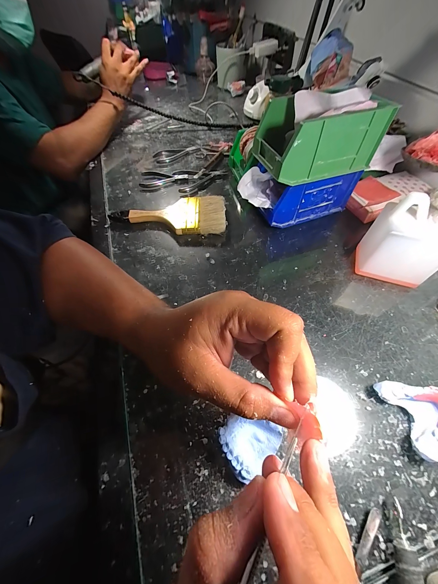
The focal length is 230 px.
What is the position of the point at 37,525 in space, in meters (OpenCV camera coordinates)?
(-0.154, 0.198, 0.191)

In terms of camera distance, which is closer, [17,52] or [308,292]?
[308,292]

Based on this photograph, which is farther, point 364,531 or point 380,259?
point 380,259

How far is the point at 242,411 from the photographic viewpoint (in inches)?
5.64

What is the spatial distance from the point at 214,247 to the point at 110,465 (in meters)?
0.33

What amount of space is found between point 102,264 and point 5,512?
0.23 m

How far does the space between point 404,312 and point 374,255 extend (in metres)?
0.10

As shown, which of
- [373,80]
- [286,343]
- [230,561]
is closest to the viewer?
[230,561]

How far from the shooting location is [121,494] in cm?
22.6

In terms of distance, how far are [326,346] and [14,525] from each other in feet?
1.15

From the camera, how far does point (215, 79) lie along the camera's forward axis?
0.81 m

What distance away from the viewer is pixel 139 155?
613 mm

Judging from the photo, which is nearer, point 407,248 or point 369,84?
point 407,248

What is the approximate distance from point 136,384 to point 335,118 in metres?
0.42

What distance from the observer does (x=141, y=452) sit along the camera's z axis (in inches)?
9.51

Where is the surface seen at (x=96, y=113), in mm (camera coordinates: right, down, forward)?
(-317, -462, 584)

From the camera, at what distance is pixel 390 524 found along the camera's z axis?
0.21 meters

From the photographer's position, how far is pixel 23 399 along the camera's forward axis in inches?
7.84

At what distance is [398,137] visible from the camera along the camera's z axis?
422mm

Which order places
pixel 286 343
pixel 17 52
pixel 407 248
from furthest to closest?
pixel 17 52
pixel 407 248
pixel 286 343

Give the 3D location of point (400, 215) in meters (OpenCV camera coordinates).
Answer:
(0.232, -0.098, 0.287)

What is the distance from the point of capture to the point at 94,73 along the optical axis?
1.950 feet

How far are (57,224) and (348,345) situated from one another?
42.7 cm
